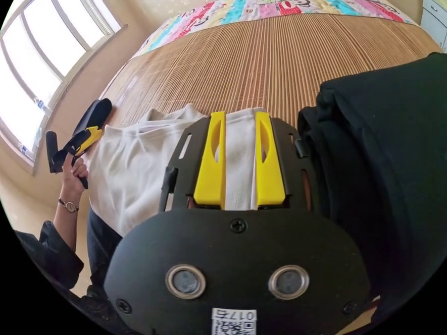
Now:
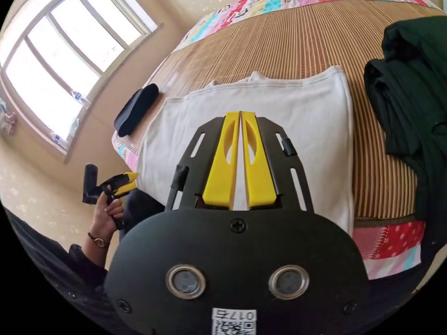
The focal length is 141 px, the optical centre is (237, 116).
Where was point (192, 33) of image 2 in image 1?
[153, 38]
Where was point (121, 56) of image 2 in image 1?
[83, 59]
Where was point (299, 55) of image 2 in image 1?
[240, 83]
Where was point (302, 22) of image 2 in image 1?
[256, 38]
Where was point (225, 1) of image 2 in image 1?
[190, 4]
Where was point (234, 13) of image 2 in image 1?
[195, 20]
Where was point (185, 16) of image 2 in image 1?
[150, 18]
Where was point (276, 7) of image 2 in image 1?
[235, 18]
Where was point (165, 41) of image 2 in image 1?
[128, 43]
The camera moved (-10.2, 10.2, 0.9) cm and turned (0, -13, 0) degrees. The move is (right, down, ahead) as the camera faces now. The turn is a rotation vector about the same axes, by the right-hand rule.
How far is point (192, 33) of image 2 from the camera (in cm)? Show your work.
Same point in image 1: (153, 38)
Lens distortion: too large to triangulate
Depth by eye ≈ 148.7 cm
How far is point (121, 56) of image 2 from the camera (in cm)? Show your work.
Same point in image 1: (83, 59)
Lens distortion: too large to triangulate
Depth by eye ≈ 149.9 cm
